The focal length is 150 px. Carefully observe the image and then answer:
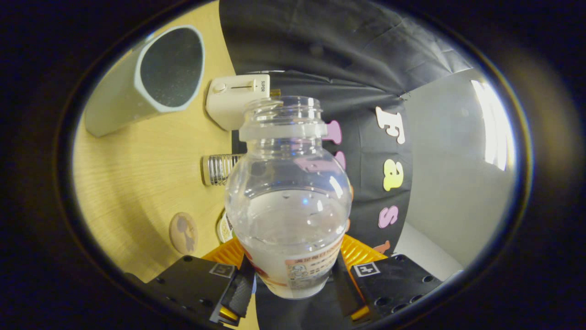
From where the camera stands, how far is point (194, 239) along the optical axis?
19.2 cm

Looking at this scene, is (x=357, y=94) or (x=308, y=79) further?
(x=357, y=94)

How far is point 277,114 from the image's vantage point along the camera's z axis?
65mm

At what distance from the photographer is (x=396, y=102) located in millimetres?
1017

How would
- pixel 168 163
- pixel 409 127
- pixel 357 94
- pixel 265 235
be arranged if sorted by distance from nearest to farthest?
pixel 265 235 < pixel 168 163 < pixel 357 94 < pixel 409 127

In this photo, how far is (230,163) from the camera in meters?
0.311

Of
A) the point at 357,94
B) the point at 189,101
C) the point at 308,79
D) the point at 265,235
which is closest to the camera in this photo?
the point at 265,235

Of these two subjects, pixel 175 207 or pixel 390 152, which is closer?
pixel 175 207

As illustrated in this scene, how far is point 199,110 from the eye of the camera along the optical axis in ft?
0.806

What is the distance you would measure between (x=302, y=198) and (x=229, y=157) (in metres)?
0.292

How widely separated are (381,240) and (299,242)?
4.244 feet

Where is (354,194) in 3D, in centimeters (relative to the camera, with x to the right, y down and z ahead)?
(34.6, 16.3, 84.3)

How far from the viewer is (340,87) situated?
82.4cm

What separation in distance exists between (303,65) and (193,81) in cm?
70.9

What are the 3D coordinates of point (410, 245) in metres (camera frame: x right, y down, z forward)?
(1.464, 1.102, 1.252)

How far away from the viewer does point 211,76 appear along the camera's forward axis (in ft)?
0.847

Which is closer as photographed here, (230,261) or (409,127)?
(230,261)

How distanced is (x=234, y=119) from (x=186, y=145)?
0.167 meters

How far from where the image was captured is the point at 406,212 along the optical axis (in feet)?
3.561

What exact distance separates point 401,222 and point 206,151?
153.1 cm

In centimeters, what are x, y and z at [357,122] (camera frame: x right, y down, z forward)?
(38.9, -35.4, 85.5)

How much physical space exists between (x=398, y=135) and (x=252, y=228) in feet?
4.343

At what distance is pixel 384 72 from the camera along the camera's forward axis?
672mm
